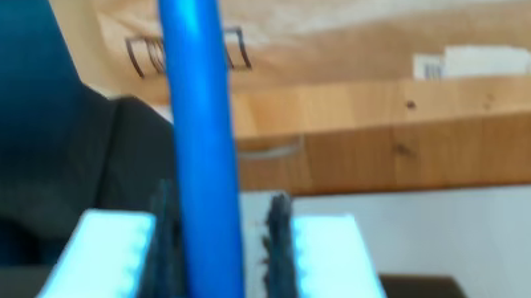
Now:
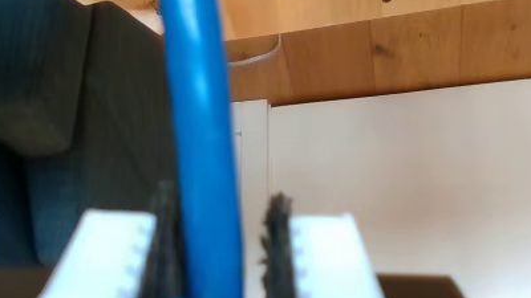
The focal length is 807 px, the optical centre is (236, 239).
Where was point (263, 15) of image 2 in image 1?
[286, 115]
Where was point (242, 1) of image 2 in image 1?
[265, 101]
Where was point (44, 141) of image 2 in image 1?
[60, 224]
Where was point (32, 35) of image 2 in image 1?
[57, 120]
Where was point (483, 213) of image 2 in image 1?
out of view
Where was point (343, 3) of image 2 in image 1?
[366, 107]
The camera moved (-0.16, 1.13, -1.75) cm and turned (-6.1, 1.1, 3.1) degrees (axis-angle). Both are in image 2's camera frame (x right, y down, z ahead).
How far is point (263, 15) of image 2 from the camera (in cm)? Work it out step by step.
Match in image 1: (286, 115)
Lens distortion: small
Corrected for the turn = (286, 115) rotated by (6.1, -1.1, -3.1) degrees = (262, 23)
Shift in y = 23 − 15 = 8 px, too small to triangulate
Depth ≈ 63.5 cm
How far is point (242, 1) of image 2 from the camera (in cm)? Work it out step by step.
Match in image 1: (265, 101)
Lens distortion: small
Corrected for the turn = (265, 101) rotated by (6.1, -1.1, -3.1) degrees = (240, 10)
Shift in y = 10 − 1 = 9 px, too small to triangulate
Depth ≈ 61.0 cm
